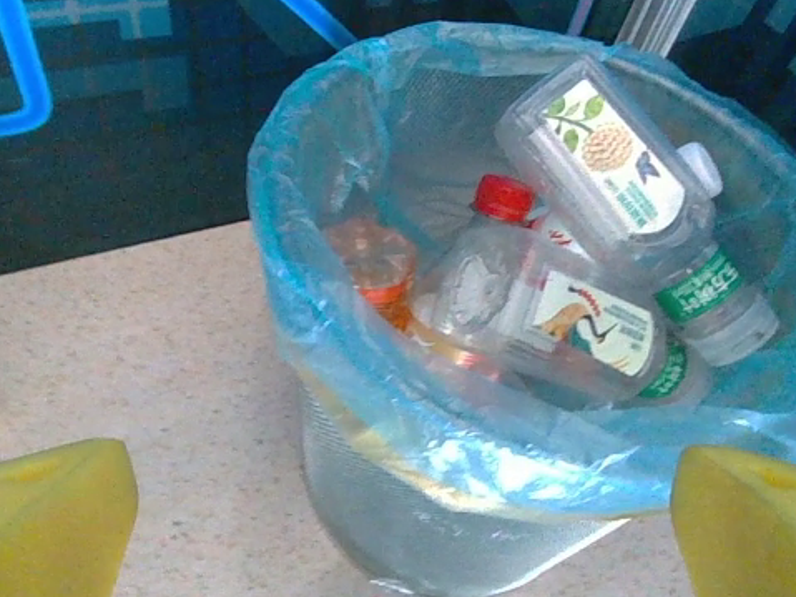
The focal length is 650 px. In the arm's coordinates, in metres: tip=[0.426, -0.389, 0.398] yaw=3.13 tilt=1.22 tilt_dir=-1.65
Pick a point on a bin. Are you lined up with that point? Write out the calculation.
Bin: at (296, 258)
Spot straight below the gripper: below the image
Error right in the image ≈ -0.022 m
Error up in the image ≈ 0.118 m
Image right, in the arm's axes = (cos(yaw), sin(yaw)) = (cos(3.13), sin(3.13)) = (-1.000, 0.012)
Image up, in the arm's axes = (-sin(yaw), cos(yaw)) = (-0.012, -1.000)
Move = error right × image right + error up × image up = -0.022 × (-1.000, 0.012) + 0.118 × (-0.012, -1.000) = (0.021, -0.118) m
Target = tip + move = (0.426, -0.389) + (0.021, -0.118) = (0.447, -0.507) m
Length of the move = √(0.021² + (-0.118)²) = 0.120 m
Lined up (within 0.02 m)? 0.120 ≥ 0.02, so no
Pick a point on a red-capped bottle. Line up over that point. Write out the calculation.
Red-capped bottle: at (492, 283)
Spot straight below the gripper: below the image
Error right in the image ≈ 0.063 m
Error up in the image ≈ 0.142 m
Image right, in the arm's axes = (cos(yaw), sin(yaw)) = (cos(3.13), sin(3.13)) = (-1.000, 0.012)
Image up, in the arm's axes = (-sin(yaw), cos(yaw)) = (-0.012, -1.000)
Move = error right × image right + error up × image up = 0.063 × (-1.000, 0.012) + 0.142 × (-0.012, -1.000) = (-0.065, -0.141) m
Target = tip + move = (0.426, -0.389) + (-0.065, -0.141) = (0.361, -0.530) m
Length of the move = √((-0.065)² + (-0.141)²) = 0.155 m
Lined up to begin with (within 0.02 m)? 0.155 ≥ 0.02, so no
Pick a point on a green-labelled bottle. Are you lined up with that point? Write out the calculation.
Green-labelled bottle: at (668, 373)
Spot straight below the gripper: below the image
Error right in the image ≈ 0.168 m
Error up in the image ≈ 0.136 m
Image right, in the arm's axes = (cos(yaw), sin(yaw)) = (cos(3.13), sin(3.13)) = (-1.000, 0.012)
Image up, in the arm's axes = (-sin(yaw), cos(yaw)) = (-0.012, -1.000)
Move = error right × image right + error up × image up = 0.168 × (-1.000, 0.012) + 0.136 × (-0.012, -1.000) = (-0.170, -0.134) m
Target = tip + move = (0.426, -0.389) + (-0.170, -0.134) = (0.256, -0.523) m
Length of the move = √((-0.170)² + (-0.134)²) = 0.216 m
Lined up (within 0.02 m)? 0.216 ≥ 0.02, so no
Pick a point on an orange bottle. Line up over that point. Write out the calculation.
Orange bottle: at (373, 261)
Spot straight below the gripper: below the image
Error right in the image ≈ 0.016 m
Error up in the image ≈ 0.189 m
Image right, in the arm's axes = (cos(yaw), sin(yaw)) = (cos(3.13), sin(3.13)) = (-1.000, 0.012)
Image up, in the arm's axes = (-sin(yaw), cos(yaw)) = (-0.012, -1.000)
Move = error right × image right + error up × image up = 0.016 × (-1.000, 0.012) + 0.189 × (-0.012, -1.000) = (-0.018, -0.189) m
Target = tip + move = (0.426, -0.389) + (-0.018, -0.189) = (0.408, -0.578) m
Length of the move = √((-0.018)² + (-0.189)²) = 0.190 m
Lined up to begin with (within 0.02 m)? 0.190 ≥ 0.02, so no
